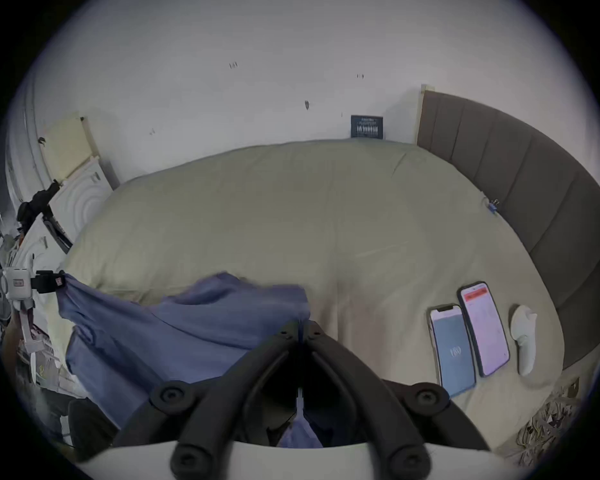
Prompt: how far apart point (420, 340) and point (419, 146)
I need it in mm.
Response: 905

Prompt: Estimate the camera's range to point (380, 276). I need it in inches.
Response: 10.6

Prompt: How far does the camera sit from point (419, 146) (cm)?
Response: 70.7

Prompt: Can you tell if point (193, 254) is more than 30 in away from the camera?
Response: Nope

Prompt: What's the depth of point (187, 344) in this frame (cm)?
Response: 17.9

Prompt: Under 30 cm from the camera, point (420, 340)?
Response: Yep

